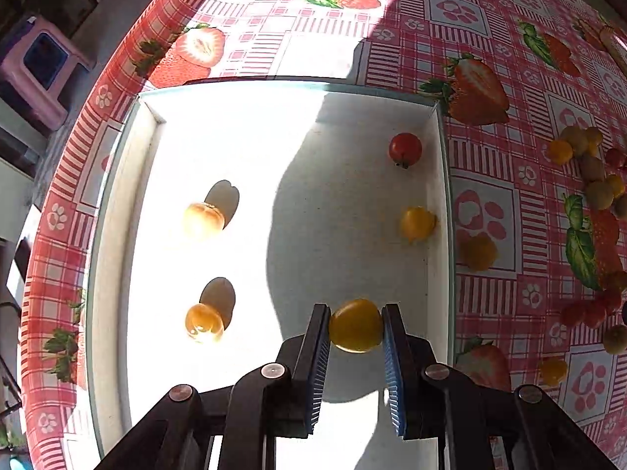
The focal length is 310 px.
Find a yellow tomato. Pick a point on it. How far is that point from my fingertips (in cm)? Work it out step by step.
Where the fingertips would meet: at (355, 314), depth ≈ 13.1 cm
Yellow tomato: at (356, 325), depth ≈ 11.3 cm
Forward = object depth - fingertip depth = 11.3 - 13.1 = -1.8 cm
Right of the fingertips ≈ 0.0 cm
Down from the fingertips ≈ 0.0 cm
Straight-line distance = sqrt(forward^2 + right^2 + down^2) = sqrt((-1.8)^2 + 0.0^2 + 0.0^2) = 1.8 cm
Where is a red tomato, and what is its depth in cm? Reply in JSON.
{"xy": [405, 148], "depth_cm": 18.4}
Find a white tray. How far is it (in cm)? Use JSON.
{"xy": [116, 204], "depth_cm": 15.2}
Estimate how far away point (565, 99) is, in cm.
24.2
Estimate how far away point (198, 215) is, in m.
0.153
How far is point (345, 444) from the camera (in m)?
0.152
